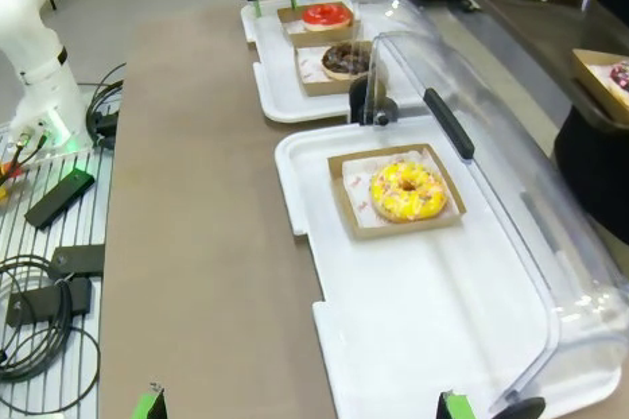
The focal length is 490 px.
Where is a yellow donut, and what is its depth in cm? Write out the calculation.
Position in the image: (407, 194)
Opposite edges: (371, 191), (446, 191)
Apparent span = 446 - 371 = 75 px
Physical span: about 9.3 cm
Depth = focal length * physical span / apparent span = 490 * 9.3 / 75 = 60.8 cm
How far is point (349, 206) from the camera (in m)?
0.59
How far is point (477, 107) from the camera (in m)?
0.42
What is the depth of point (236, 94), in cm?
79.0
